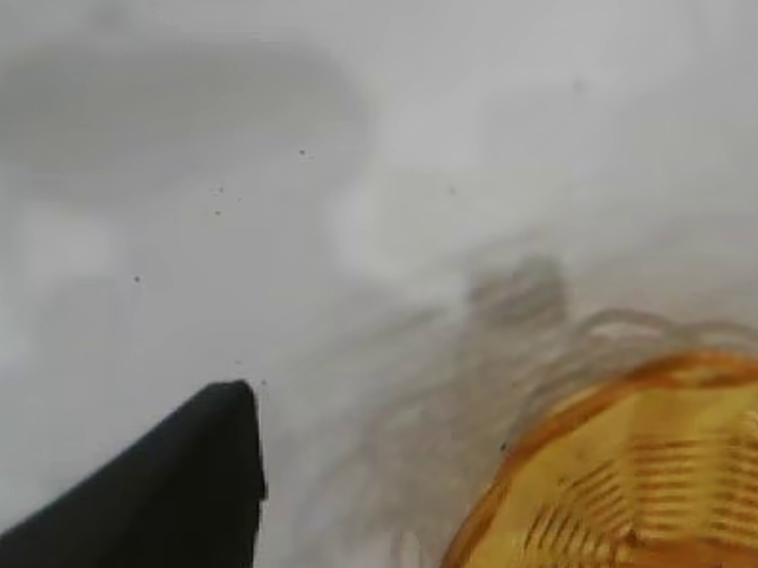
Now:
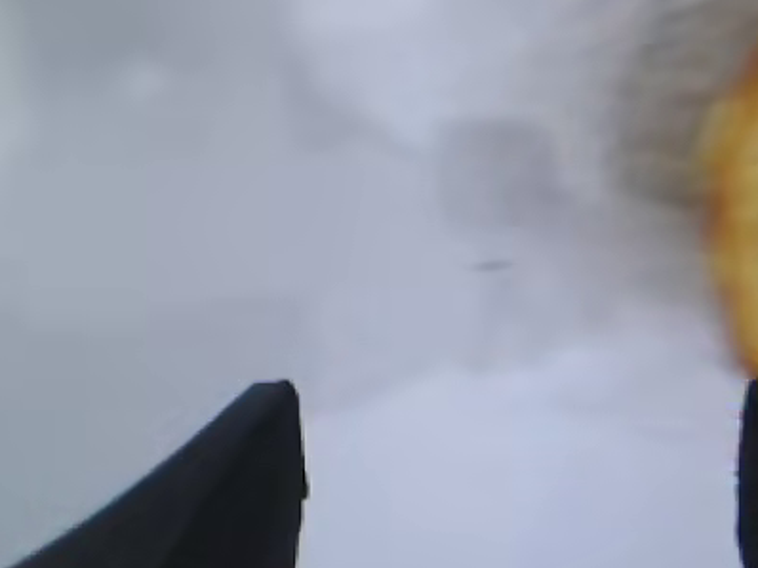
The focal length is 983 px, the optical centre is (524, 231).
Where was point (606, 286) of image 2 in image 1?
out of view
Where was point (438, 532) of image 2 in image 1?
out of view
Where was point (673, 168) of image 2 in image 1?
out of view
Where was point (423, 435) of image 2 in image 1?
out of view
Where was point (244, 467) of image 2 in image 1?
on the gripper
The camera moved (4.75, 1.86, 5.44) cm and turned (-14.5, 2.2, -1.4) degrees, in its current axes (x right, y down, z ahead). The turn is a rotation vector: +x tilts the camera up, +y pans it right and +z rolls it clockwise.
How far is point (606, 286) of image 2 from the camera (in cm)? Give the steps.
In image 1: out of view, so can't triangulate
Estimated depth ≈ 23.1 cm
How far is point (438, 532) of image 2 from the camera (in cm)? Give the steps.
In image 1: out of view, so can't triangulate
Estimated depth ≈ 24.1 cm
